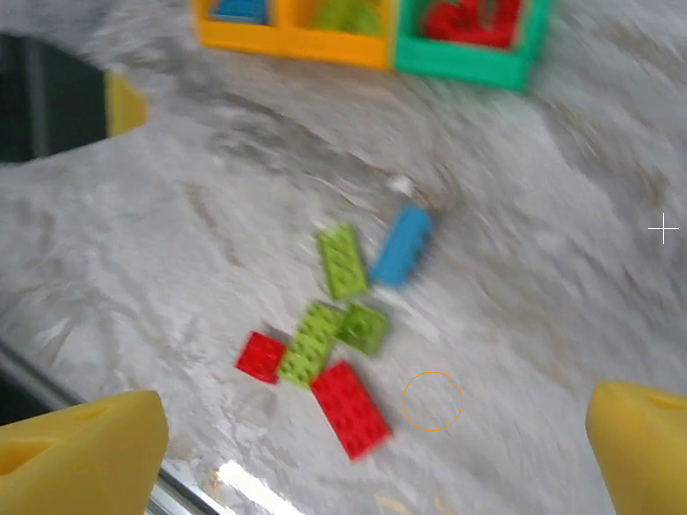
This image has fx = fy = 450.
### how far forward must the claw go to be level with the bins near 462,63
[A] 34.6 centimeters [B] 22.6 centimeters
[A] 34.6 centimeters

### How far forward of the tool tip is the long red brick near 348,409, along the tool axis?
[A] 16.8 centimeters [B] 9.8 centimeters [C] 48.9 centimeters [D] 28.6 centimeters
[A] 16.8 centimeters

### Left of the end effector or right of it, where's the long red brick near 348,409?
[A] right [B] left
[B] left

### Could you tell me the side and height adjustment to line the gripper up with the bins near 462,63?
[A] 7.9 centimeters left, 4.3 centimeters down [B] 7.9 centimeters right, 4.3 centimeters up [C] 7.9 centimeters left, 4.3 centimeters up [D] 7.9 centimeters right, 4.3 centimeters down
[B] 7.9 centimeters right, 4.3 centimeters up

